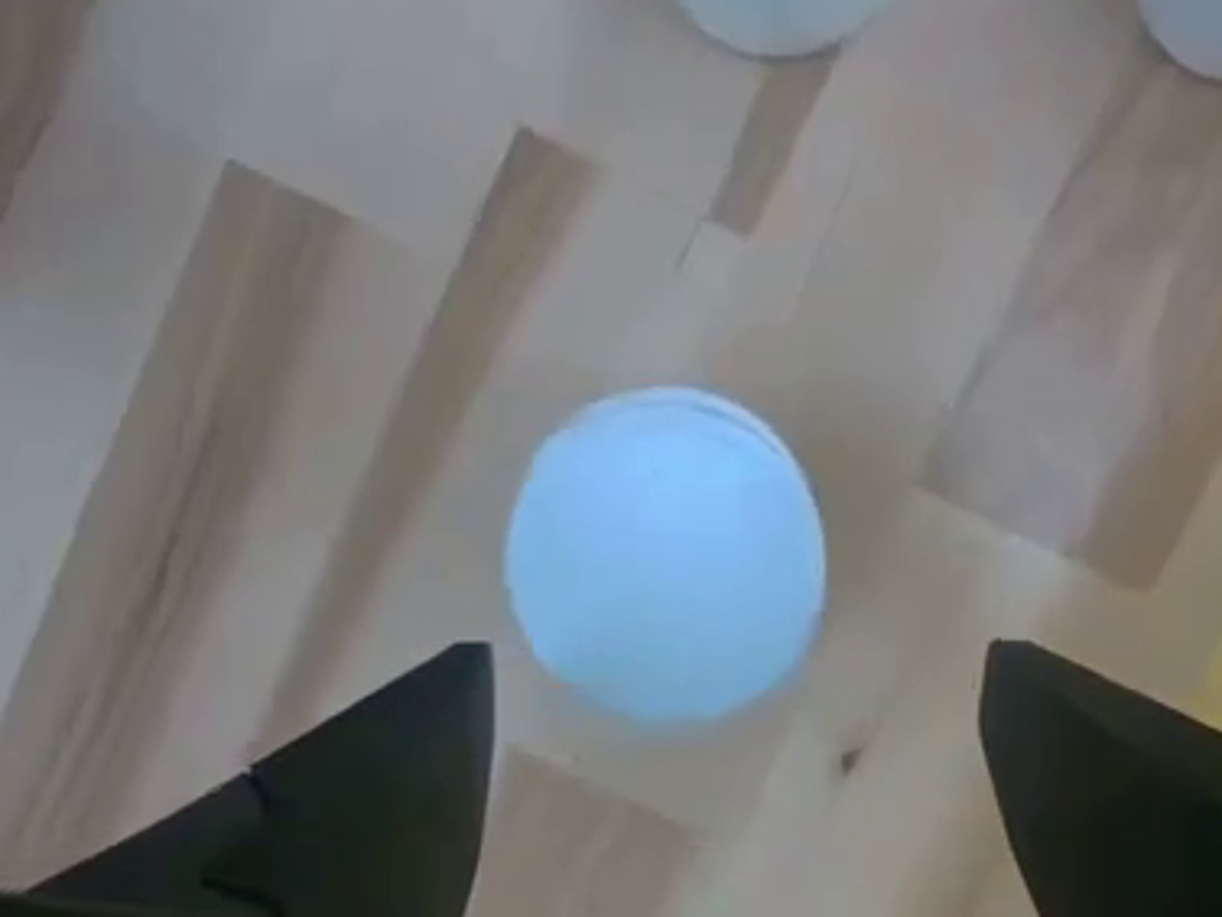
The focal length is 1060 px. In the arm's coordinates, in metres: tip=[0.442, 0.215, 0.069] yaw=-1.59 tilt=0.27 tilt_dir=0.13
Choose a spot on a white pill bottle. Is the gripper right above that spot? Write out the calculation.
White pill bottle: pixel (661, 547)
Going straight down, the gripper lands at: (739, 659)
Offset right in the image ≈ -0.009 m
Offset up in the image ≈ 0.012 m
Image right, in the arm's axes = (cos(yaw), sin(yaw)) = (cos(-1.59), sin(-1.59)) = (-0.019, -1.000)
Image up, in the arm's axes = (-sin(yaw), cos(yaw)) = (1.000, -0.019)
Move = offset right × image right + offset up × image up = -0.009 × (-0.019, -1.000) + 0.012 × (1.000, -0.019) = (0.012, 0.009) m
Goal = tip + move = (0.442, 0.215) + (0.012, 0.009) = (0.454, 0.224) m
Length of the move = √(0.012² + 0.009²) = 0.015 m
Lined up (within 0.02 m)? 0.015 < 0.02, so yes
